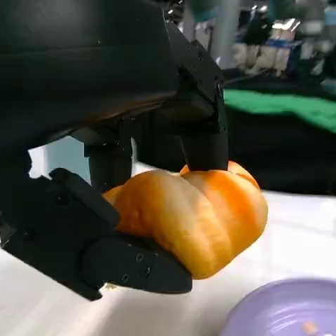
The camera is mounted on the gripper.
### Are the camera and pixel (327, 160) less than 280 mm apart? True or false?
false

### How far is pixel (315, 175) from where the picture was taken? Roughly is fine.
573 mm

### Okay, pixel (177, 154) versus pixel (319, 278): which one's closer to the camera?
pixel (319, 278)

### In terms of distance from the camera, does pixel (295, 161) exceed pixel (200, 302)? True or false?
true

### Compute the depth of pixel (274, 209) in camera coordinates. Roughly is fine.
373 mm

